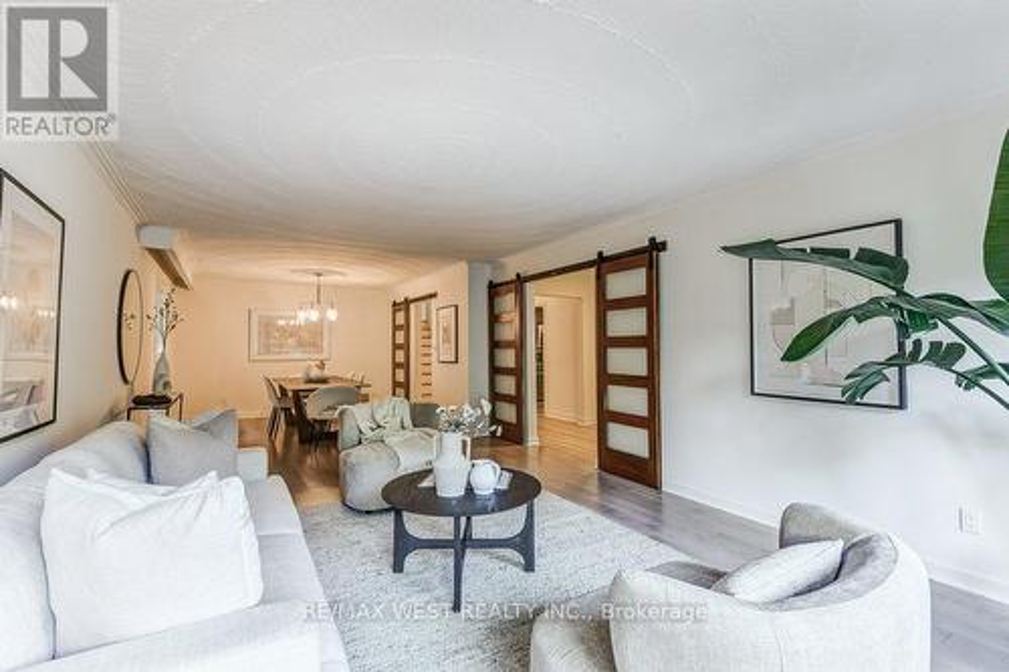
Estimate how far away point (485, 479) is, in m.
2.744
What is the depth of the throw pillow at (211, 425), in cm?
308.6
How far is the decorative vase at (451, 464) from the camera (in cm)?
268.9
